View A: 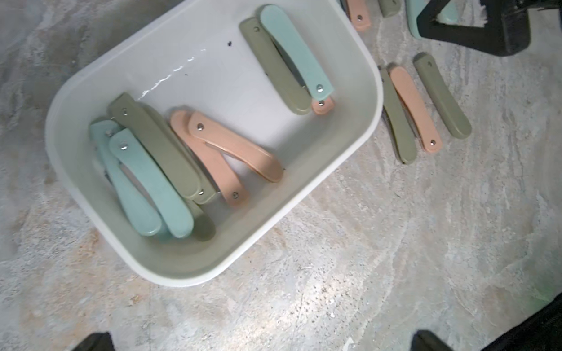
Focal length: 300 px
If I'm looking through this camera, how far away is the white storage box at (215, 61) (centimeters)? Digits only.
28.2
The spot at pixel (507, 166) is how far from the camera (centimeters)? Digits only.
38.7
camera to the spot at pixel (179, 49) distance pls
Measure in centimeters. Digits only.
25.5
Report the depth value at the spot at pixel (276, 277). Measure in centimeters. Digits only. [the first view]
29.4
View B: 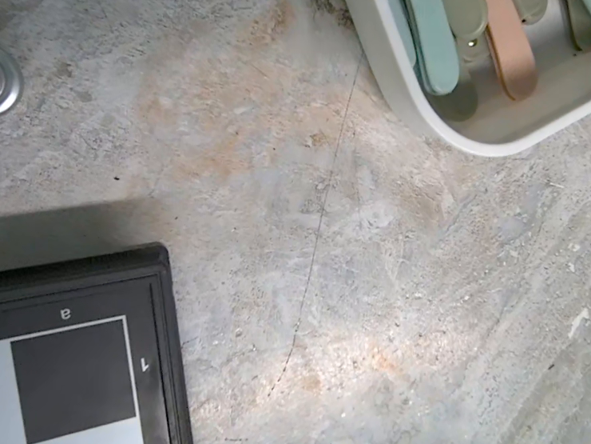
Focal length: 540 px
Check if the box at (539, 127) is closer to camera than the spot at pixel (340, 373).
yes
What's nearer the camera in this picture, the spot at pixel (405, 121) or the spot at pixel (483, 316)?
spot at pixel (405, 121)
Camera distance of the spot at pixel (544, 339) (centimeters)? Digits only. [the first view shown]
37.4
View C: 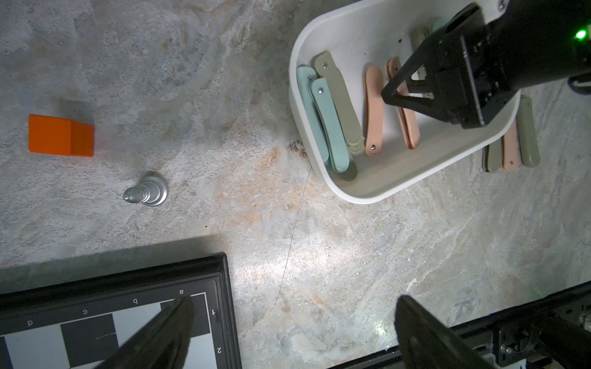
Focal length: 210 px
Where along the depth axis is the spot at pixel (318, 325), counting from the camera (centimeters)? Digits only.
27.2
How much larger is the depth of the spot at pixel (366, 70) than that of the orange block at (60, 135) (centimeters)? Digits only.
7.6
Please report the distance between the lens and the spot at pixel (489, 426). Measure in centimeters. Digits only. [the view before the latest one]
32.9
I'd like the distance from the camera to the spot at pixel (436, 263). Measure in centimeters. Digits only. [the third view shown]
30.3
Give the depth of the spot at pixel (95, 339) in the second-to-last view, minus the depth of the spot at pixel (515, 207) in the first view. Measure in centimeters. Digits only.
-15.3
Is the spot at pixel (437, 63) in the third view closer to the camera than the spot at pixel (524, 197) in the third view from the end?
yes
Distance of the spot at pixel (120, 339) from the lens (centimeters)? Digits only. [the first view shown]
25.1
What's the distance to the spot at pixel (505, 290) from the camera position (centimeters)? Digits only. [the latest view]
33.7
